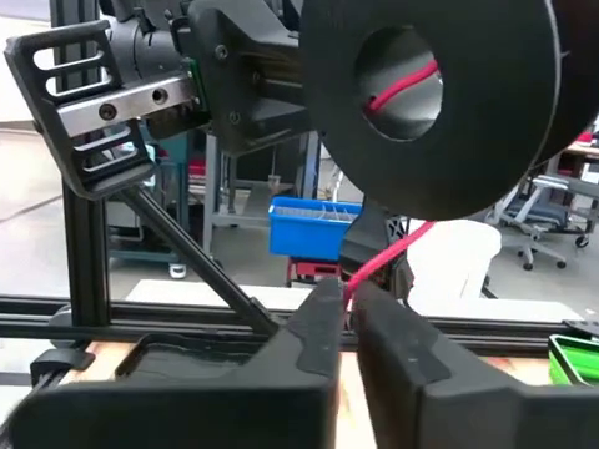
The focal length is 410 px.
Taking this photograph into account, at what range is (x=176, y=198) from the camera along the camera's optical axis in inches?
92.14

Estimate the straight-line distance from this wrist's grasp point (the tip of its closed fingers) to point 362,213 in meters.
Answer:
0.395

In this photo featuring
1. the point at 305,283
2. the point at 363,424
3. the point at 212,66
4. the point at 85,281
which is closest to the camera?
the point at 212,66

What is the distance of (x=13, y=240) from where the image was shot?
2.685 metres

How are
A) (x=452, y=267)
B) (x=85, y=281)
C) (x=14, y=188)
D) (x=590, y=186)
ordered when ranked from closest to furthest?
(x=85, y=281) → (x=452, y=267) → (x=590, y=186) → (x=14, y=188)

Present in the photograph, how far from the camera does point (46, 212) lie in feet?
10.681

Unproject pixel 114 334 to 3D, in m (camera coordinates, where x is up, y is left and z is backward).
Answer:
(-0.137, 0.229, -0.503)

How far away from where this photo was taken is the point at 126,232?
8.071 feet

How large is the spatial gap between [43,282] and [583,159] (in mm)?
4099

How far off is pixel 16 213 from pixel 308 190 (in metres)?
2.248

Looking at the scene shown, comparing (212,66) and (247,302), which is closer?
(212,66)

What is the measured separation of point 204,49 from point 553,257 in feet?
12.233

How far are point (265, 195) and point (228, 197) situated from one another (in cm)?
34.8

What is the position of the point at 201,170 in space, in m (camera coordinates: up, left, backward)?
(0.349, 0.629, -2.621)

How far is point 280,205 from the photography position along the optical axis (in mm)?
2117

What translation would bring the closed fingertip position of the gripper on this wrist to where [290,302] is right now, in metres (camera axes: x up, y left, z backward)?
(-0.104, 0.028, -0.532)

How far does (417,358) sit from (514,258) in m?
3.713

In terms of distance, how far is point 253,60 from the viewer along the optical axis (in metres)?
0.164

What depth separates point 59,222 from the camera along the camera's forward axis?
3065mm

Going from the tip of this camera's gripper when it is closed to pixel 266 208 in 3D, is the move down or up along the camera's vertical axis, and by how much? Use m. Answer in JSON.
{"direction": "up", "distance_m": 0.123}

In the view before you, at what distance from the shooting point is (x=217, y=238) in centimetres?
298.9

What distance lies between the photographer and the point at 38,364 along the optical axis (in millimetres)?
453

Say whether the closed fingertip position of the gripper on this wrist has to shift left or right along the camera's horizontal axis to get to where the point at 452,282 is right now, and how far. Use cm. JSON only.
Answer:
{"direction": "right", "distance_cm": 62.0}

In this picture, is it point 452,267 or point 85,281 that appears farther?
point 452,267

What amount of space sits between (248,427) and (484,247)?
173.7 centimetres

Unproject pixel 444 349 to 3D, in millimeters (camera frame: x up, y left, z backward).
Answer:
(-21, -24, -67)
